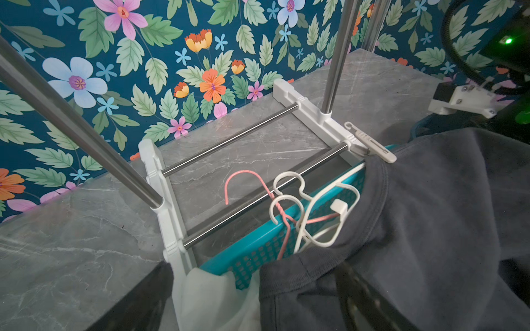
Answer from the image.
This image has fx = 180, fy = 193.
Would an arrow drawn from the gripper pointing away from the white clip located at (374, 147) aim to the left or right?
left

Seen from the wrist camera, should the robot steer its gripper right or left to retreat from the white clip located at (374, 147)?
left

